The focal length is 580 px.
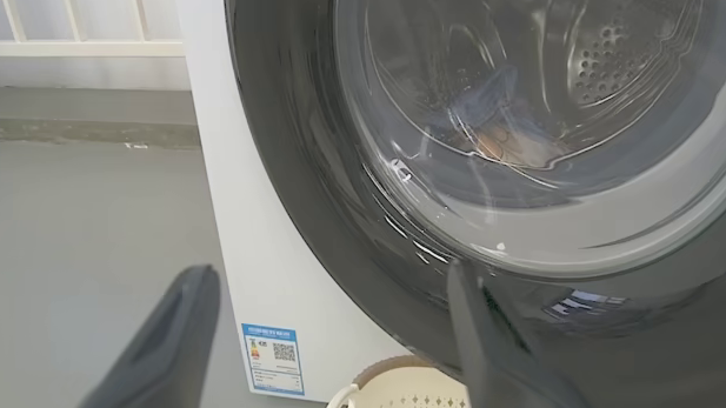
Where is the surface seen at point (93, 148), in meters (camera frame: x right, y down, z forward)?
(-0.605, -0.123, 1.265)

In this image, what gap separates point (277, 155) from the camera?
473mm

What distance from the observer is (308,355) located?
63.3 cm

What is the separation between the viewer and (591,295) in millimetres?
470

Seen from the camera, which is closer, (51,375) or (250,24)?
(250,24)

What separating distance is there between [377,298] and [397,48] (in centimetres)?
20.7

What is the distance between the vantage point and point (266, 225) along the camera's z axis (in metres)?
0.55

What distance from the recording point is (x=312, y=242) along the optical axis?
1.645 ft

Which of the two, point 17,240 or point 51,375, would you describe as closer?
point 51,375

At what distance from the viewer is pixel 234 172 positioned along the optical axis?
1.711 feet

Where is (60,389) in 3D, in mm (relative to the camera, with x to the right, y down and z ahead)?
(-379, 233, 715)

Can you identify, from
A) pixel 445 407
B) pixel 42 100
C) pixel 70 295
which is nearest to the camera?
pixel 445 407

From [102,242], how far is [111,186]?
0.645 ft

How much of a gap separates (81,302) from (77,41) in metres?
0.59

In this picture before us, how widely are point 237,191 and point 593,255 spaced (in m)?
0.32

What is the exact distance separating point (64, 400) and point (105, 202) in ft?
1.49

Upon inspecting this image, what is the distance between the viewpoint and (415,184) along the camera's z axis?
50.3cm

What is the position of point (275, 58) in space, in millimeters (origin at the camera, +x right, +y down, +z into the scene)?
(-68, -112, 436)

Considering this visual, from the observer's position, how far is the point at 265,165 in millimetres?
478

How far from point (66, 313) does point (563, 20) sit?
0.77 m

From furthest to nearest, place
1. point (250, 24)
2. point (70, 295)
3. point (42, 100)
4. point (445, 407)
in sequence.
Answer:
point (42, 100) → point (70, 295) → point (445, 407) → point (250, 24)

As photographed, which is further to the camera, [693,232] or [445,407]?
[445,407]

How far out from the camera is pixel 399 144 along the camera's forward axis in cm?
49.5
